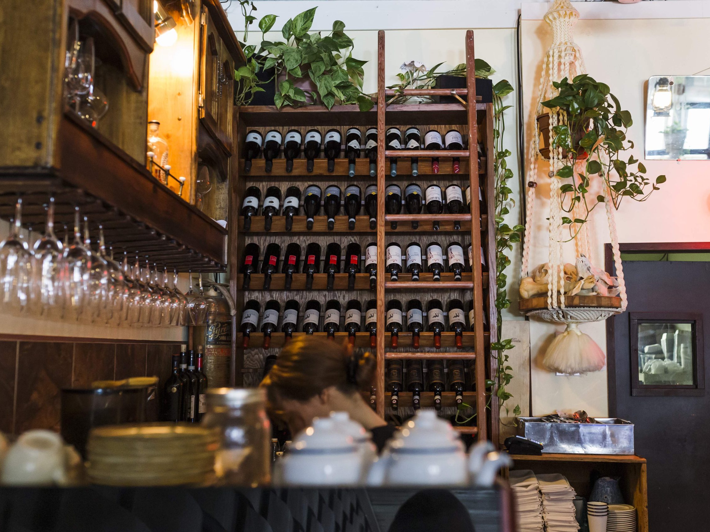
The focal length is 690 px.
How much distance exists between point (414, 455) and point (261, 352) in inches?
112

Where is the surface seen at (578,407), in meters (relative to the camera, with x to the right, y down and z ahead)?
(1.22, 0.77, 3.74)

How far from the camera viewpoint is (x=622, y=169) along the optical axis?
3.44 m

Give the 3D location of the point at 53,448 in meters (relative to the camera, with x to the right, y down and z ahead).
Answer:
(-0.46, 0.28, 1.05)

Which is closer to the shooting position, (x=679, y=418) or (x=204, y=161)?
(x=204, y=161)

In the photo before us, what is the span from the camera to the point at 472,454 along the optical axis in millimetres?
1036

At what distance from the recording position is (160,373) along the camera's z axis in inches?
124

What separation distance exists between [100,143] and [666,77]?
3392 mm

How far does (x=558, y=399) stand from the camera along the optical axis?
374 centimetres

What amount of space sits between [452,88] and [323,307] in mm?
1359

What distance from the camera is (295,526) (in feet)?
4.11

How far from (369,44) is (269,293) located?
158 centimetres

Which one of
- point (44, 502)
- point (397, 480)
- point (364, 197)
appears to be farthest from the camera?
point (364, 197)

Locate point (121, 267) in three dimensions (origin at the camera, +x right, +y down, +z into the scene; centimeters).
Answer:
(-63, 0, 186)

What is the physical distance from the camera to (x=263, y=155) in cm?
376

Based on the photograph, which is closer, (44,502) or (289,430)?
(44,502)

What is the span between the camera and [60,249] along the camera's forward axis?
1448mm

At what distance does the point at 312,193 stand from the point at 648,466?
2.39 m

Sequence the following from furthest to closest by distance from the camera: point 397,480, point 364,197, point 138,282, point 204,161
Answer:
point 364,197 → point 204,161 → point 138,282 → point 397,480

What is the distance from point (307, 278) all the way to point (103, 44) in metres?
1.88

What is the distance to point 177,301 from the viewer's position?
2.23 meters

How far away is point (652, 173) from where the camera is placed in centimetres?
387

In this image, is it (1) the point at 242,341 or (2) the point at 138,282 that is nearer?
(2) the point at 138,282
